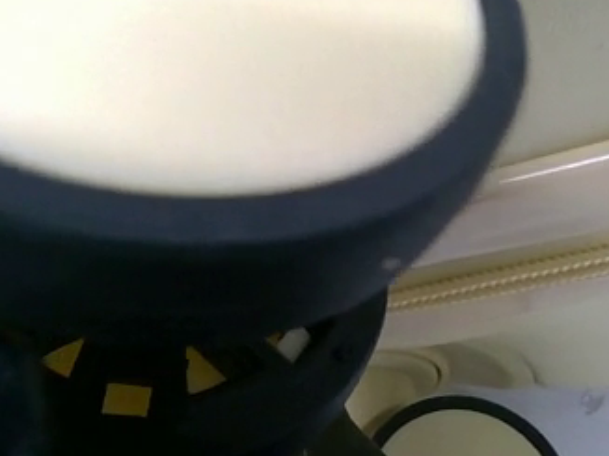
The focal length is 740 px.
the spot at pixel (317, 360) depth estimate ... 82 millimetres
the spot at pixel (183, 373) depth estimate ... 78 millimetres
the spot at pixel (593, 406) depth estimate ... 216 millimetres
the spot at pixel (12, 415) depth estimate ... 51 millimetres
